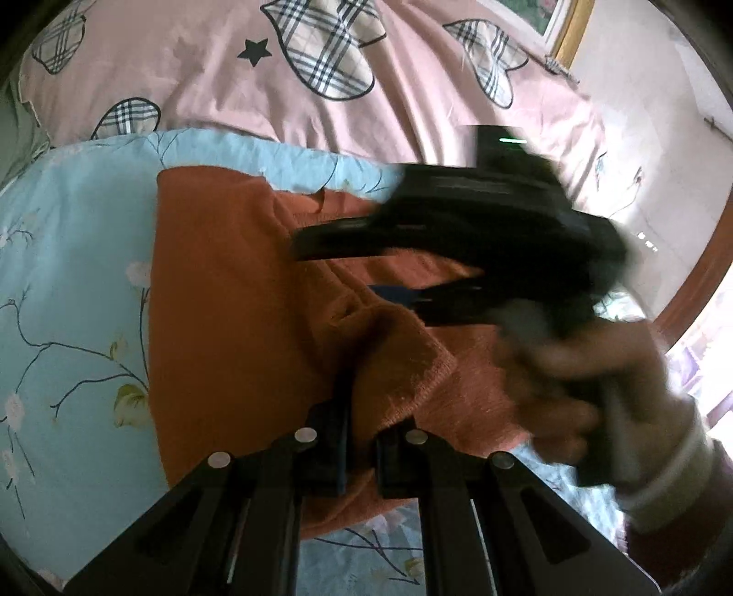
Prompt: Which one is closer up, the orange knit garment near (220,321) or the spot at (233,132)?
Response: The orange knit garment near (220,321)

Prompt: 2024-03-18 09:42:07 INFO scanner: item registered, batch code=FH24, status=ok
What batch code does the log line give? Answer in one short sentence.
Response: The batch code is FH24.

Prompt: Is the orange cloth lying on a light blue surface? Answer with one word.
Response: Yes

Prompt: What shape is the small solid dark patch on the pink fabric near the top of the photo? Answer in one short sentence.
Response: The small dark patch is shaped like a star.

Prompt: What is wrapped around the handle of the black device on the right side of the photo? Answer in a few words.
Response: A person's hand

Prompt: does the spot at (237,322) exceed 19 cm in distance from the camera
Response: No

